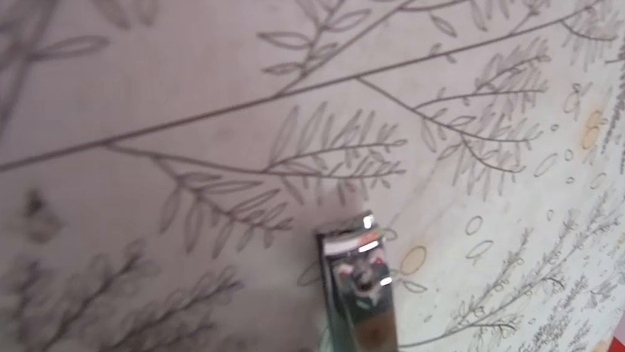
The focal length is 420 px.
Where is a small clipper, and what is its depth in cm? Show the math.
Position in the image: (357, 284)
Endpoints: (327, 311), (393, 302)
Span in pixels = √((393 − 327)² + (311 − 302)²) = 67 px
Actual span ≈ 1.5 cm
Distance = focal length × actual span / span in pixels = 420 × 1.5 / 67 = 9.4 cm
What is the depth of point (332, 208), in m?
0.084
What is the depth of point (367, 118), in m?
0.080
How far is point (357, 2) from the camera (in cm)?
7.0
